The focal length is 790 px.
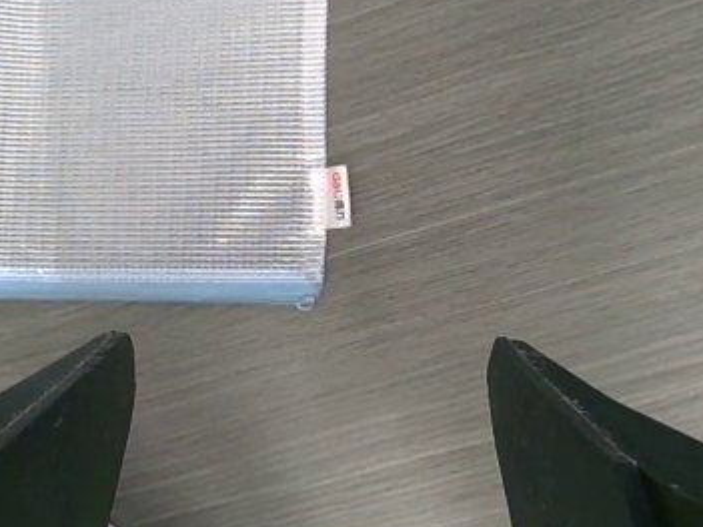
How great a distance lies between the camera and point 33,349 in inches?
13.75

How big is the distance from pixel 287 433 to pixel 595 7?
21.8cm

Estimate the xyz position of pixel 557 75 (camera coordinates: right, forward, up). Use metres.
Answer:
(0.084, 0.324, 0.077)

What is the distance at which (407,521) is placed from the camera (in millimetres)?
322

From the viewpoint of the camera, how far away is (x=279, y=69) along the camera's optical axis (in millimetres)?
339

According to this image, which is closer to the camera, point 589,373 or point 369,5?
point 589,373

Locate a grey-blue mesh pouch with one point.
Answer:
[21,43]

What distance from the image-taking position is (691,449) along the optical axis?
94 millimetres

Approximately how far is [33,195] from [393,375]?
18.1 centimetres

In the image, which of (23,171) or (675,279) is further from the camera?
(23,171)

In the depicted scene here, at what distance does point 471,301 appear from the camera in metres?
0.324

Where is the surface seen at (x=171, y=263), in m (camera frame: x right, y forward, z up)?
(-0.079, 0.339, 0.000)

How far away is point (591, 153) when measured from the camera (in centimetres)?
32.0

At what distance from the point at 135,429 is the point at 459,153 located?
0.184 meters

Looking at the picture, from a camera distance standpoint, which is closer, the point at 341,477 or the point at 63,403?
the point at 63,403

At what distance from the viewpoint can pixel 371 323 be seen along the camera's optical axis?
329 millimetres

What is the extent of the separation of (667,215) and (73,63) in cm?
26.6

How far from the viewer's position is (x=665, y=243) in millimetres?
314
